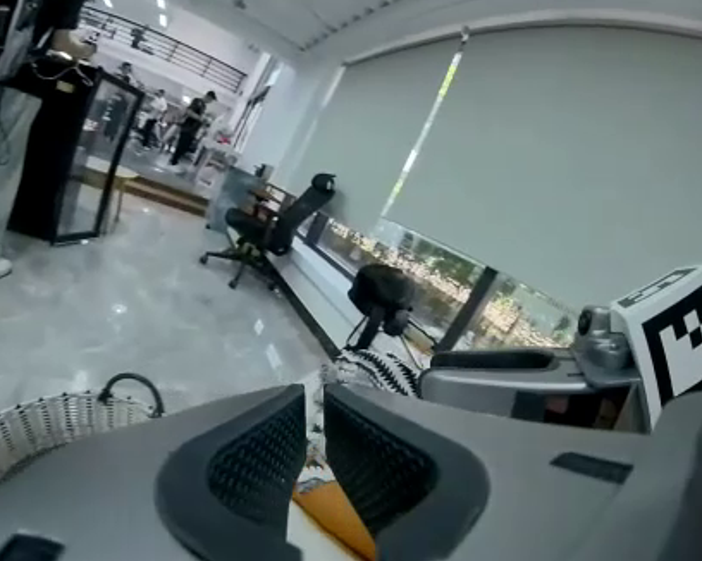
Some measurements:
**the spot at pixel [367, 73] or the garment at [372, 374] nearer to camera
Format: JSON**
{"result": "garment at [372, 374]"}

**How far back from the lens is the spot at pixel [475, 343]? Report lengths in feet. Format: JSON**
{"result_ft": 4.5}

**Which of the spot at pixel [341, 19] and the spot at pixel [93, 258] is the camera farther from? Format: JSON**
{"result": "spot at pixel [341, 19]"}

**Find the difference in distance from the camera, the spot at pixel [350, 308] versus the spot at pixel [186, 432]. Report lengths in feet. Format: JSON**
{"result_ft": 5.0}

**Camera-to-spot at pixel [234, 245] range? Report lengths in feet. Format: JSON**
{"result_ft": 7.9}

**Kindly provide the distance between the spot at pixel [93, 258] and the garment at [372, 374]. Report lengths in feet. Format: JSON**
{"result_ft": 5.3}

